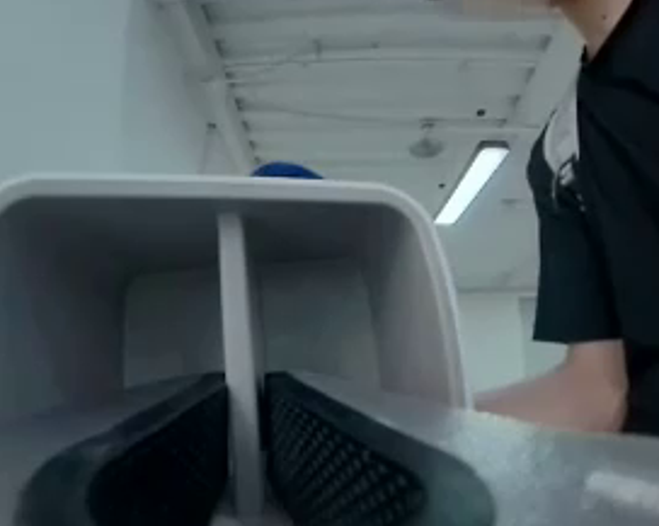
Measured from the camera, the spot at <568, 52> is 1.57 metres away.
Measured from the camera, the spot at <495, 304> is 4.27 metres away.
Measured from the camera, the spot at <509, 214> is 3.09 metres away.
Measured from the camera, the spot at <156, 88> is 1.23 metres away.
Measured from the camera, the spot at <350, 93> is 1.99 metres away.
